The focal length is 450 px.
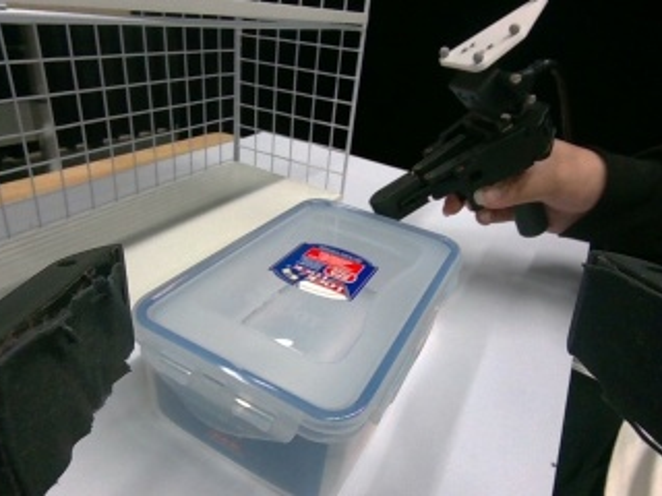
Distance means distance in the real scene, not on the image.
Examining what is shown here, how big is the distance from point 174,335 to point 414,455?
0.464 ft

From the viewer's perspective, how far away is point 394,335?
220mm

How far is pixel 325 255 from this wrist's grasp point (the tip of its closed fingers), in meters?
0.16

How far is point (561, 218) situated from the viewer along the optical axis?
0.36 metres

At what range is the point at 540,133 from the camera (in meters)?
0.31

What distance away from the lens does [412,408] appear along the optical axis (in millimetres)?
270

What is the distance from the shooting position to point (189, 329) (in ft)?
0.67

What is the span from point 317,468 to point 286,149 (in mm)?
534

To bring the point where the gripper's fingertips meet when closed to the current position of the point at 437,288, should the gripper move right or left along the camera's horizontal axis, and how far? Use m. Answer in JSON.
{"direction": "right", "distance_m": 0.057}

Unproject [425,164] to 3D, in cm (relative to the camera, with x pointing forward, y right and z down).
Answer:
(34.5, 7.1, -6.4)

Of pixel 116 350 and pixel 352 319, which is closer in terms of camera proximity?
pixel 116 350

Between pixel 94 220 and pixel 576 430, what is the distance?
1.304 ft

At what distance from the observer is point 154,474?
210 mm

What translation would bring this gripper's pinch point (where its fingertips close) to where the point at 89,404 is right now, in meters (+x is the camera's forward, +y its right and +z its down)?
(-0.042, -0.044, 0.018)

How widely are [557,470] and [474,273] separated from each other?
198 mm

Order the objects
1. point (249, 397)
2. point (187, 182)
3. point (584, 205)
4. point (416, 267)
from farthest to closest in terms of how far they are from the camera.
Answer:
point (187, 182) → point (584, 205) → point (416, 267) → point (249, 397)

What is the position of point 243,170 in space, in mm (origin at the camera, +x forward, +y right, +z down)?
(540, -107, -94)

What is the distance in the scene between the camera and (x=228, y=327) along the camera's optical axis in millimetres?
208

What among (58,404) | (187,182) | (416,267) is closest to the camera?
(58,404)

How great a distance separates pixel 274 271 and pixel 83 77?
0.37 m

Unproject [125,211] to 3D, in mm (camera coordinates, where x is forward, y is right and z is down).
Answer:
(410, -193, -34)

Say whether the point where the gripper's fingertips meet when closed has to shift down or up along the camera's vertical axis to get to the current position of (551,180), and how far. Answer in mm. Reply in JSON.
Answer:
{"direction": "up", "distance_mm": 56}

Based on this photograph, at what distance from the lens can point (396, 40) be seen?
2.461 feet

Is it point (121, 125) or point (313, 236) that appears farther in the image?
point (121, 125)

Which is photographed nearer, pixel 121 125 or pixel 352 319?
pixel 352 319

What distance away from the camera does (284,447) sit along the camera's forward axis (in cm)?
19.5

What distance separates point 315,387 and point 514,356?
195 mm
